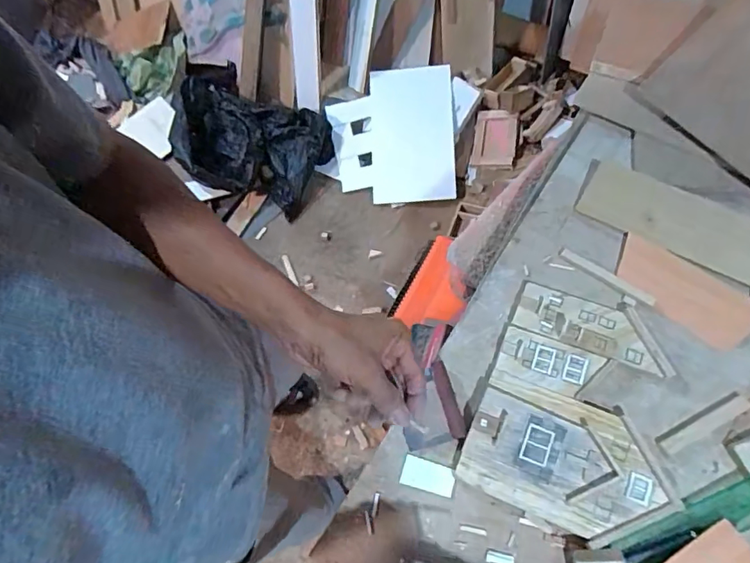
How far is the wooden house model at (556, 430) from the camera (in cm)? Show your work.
Edges: (573, 295), (573, 535)
Physical size ≈ 29.1 cm
Size in pixels = 535 - 295 = 240 px
Focal length ≈ 500 px
Distance from the camera = focal length · physical size / size in pixels = 500 · 29.1 / 240 = 60.6 cm
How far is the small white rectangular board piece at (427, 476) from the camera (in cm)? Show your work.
Edges: (402, 468), (454, 484)
Physical size ≈ 6.7 cm
Size in pixels = √((454 - 402)² + (484 - 468)²) = 54 px
Distance from the camera = focal length · physical size / size in pixels = 500 · 6.7 / 54 = 62.0 cm
